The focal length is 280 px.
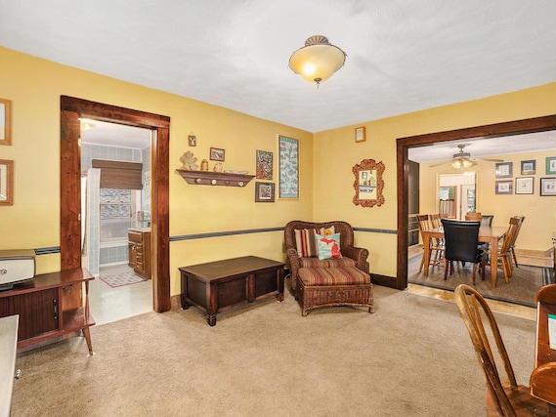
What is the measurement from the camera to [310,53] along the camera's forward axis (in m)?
1.96

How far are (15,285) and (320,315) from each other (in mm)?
2693

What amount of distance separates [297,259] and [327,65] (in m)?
2.27

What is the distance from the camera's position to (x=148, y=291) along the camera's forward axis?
3968mm

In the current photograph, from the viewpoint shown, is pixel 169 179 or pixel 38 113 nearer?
pixel 38 113

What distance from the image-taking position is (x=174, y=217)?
3306 millimetres

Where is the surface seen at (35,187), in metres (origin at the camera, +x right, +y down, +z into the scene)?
(-2.09, -0.19, 2.45)

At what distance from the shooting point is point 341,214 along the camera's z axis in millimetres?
4725

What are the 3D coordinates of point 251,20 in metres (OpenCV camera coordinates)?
(-0.18, -1.30, 1.96)

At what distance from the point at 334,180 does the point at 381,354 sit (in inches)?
119

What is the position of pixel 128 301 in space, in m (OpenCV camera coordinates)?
(-1.89, 1.17, 3.58)

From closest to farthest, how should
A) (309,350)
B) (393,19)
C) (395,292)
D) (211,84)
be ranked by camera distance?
(393,19)
(309,350)
(211,84)
(395,292)

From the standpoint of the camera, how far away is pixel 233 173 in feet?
12.3

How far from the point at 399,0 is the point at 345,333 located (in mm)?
2671

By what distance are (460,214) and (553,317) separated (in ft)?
25.6

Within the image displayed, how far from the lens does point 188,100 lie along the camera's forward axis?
3411 mm

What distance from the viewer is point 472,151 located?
6226 millimetres

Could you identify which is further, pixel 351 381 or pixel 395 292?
pixel 395 292

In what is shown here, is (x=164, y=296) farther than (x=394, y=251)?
No

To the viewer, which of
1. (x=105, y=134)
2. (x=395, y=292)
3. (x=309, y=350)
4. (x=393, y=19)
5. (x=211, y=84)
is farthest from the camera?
(x=105, y=134)

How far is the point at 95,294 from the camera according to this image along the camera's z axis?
12.7ft

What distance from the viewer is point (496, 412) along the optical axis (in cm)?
108

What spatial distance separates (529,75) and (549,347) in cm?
291
